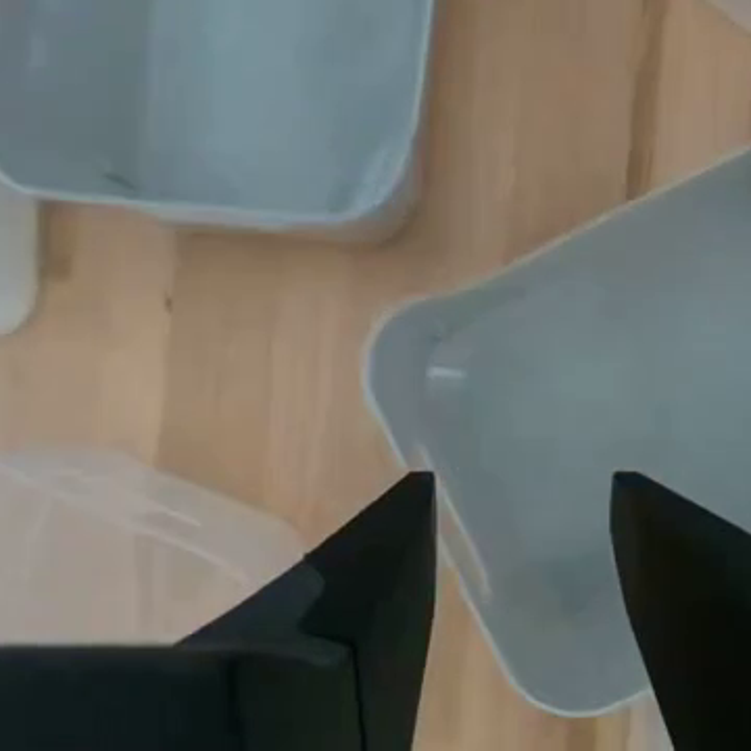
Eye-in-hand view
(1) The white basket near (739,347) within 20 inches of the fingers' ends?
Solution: Yes
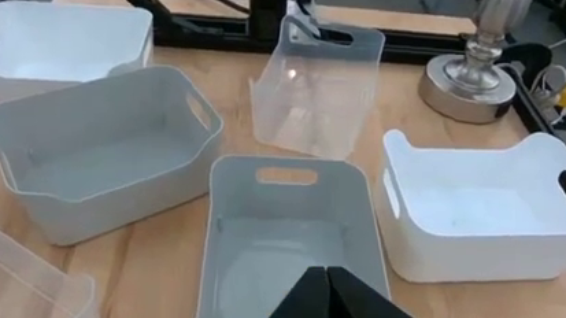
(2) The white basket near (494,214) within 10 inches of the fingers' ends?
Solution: No
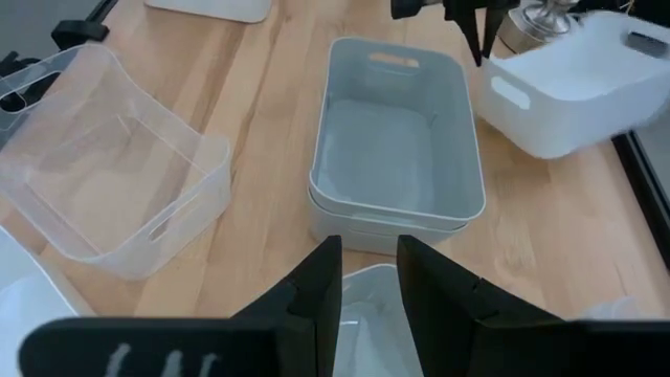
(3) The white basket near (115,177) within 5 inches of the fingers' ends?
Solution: No
